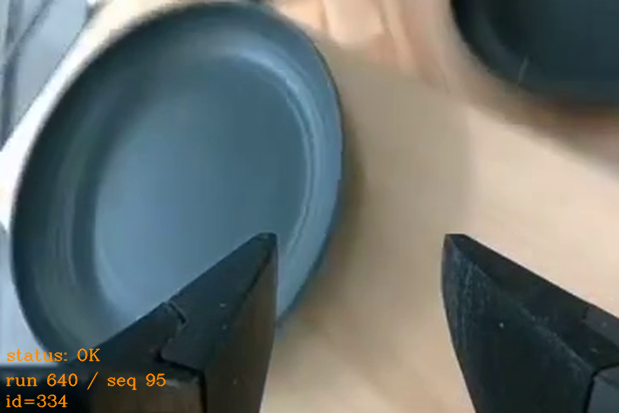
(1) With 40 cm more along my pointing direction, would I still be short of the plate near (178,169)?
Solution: no
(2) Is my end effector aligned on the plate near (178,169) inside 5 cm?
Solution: no
